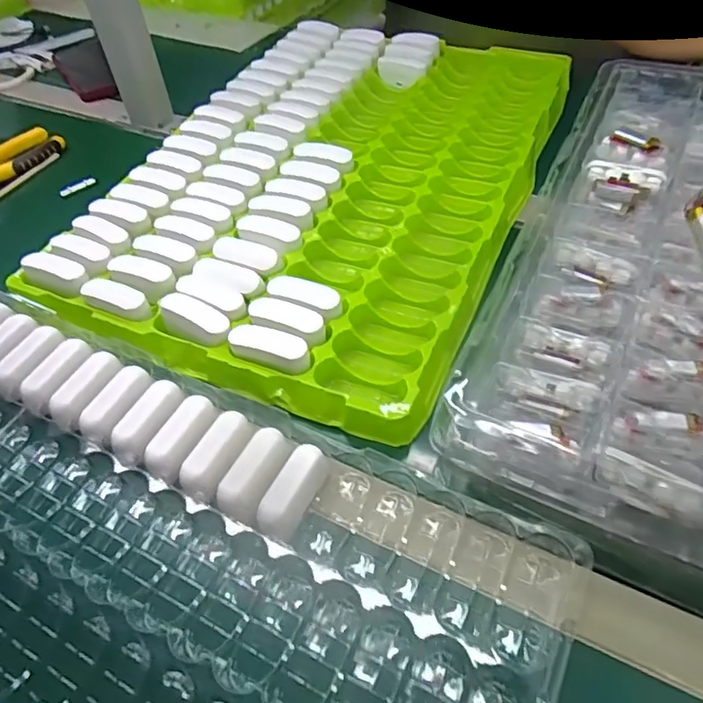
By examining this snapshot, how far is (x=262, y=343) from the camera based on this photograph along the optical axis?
16.96 inches

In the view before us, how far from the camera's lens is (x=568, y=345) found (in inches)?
15.89

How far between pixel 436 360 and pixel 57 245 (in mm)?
353

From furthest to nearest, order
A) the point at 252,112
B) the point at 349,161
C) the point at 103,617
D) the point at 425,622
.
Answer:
1. the point at 252,112
2. the point at 349,161
3. the point at 103,617
4. the point at 425,622

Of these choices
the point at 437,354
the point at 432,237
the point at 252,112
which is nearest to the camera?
the point at 437,354

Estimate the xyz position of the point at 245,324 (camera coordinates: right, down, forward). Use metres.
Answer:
(-0.084, -0.022, 0.445)

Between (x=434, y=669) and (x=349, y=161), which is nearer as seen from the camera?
(x=434, y=669)

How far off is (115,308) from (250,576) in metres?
0.248

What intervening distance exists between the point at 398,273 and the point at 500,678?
31.4cm

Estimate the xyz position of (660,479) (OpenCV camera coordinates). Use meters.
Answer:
(0.180, 0.075, 0.333)

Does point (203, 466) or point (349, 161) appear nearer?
point (203, 466)

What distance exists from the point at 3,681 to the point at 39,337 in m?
0.243

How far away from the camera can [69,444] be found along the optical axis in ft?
1.340

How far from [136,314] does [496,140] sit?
0.412 meters

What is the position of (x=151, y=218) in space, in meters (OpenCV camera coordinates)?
(-0.193, -0.129, 0.545)

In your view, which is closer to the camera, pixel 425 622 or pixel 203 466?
pixel 425 622

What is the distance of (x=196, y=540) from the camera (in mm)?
365

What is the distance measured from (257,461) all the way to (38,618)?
0.155 metres

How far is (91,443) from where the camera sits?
1.306 feet

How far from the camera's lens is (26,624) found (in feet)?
1.102

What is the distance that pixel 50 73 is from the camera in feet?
2.689

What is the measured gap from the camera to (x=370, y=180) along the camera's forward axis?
1.899ft

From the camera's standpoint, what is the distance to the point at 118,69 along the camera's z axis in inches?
24.87
